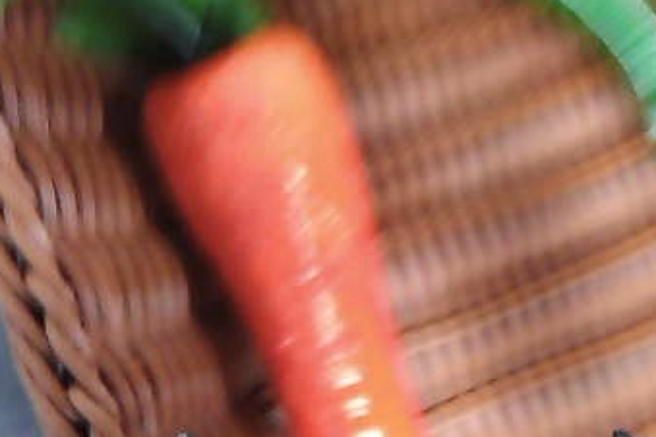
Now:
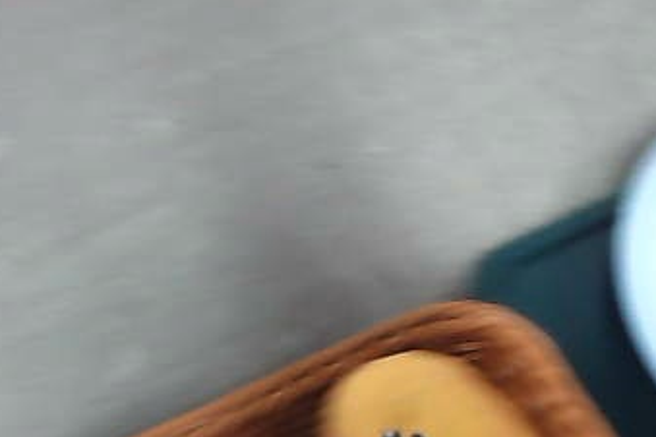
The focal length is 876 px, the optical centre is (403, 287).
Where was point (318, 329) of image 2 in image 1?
out of view
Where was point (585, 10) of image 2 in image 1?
out of view
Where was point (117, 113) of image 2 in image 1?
out of view
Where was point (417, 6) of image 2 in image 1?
out of view
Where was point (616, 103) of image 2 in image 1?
out of view
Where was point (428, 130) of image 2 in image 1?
out of view
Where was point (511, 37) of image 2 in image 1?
out of view
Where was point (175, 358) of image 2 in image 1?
out of view
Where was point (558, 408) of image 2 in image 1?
out of view
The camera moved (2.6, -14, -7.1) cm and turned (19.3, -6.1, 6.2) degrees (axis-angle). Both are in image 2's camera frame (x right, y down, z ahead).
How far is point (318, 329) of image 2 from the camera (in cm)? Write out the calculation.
Match in image 1: out of view, so can't triangulate
Estimated depth ≈ 38.3 cm
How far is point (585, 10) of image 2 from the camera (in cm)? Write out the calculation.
Match in image 1: out of view, so can't triangulate
Estimated depth ≈ 45.8 cm
